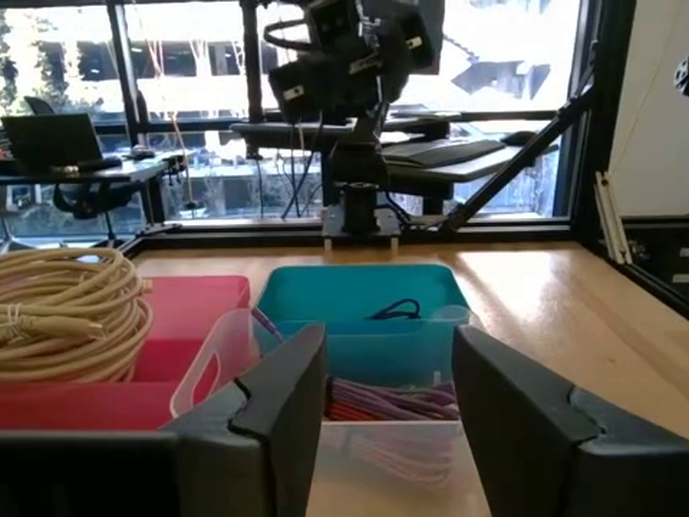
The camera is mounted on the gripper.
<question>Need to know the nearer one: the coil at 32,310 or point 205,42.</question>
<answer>In this photo, of the coil at 32,310 and point 205,42, the one closer to the camera is the coil at 32,310.</answer>
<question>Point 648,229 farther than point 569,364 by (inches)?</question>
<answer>Relative to point 569,364, point 648,229 is further back by 13.1 inches.</answer>
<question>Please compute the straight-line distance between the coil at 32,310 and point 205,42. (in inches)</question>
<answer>In the real scene, the coil at 32,310 and point 205,42 are separated by 132.9 inches, point to point.</answer>
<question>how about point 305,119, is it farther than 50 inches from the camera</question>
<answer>no</answer>
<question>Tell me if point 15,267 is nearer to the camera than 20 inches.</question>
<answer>yes</answer>
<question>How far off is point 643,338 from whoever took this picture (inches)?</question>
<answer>From the lens, point 643,338 is about 18.3 inches away.</answer>
